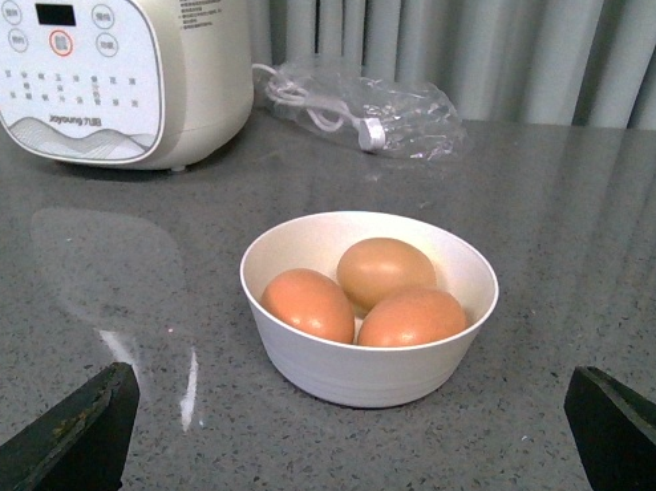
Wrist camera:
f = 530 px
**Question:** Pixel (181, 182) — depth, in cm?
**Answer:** 45.1cm

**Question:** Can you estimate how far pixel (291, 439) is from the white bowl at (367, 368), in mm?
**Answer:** 46mm

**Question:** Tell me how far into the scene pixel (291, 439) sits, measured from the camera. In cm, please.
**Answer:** 22.0cm

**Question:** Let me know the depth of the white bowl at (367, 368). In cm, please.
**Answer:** 21.1cm

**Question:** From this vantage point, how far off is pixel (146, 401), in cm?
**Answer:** 23.3cm

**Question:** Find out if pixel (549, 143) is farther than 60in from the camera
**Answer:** no

